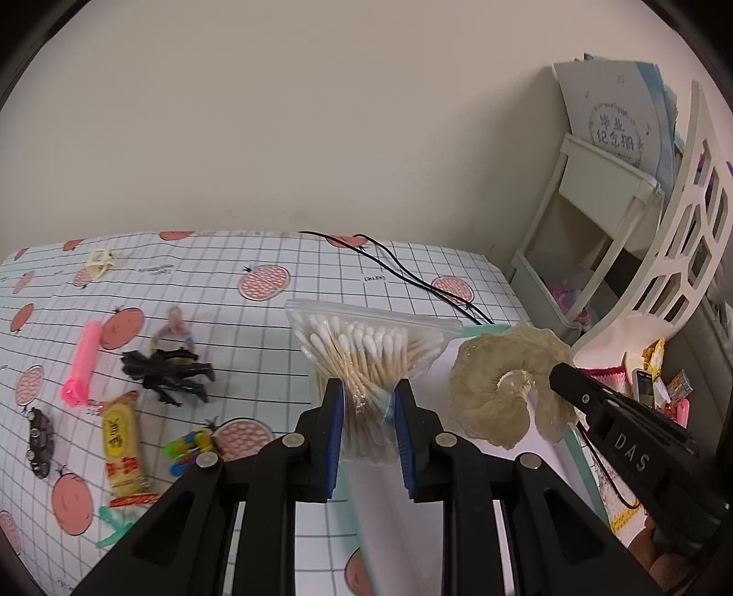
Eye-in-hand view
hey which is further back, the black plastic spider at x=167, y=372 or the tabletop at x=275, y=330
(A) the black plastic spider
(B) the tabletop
B
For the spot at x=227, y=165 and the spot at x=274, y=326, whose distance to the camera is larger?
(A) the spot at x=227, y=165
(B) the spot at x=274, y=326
A
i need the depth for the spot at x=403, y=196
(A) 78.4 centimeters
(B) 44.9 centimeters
B
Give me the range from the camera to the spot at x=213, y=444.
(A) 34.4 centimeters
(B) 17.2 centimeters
B
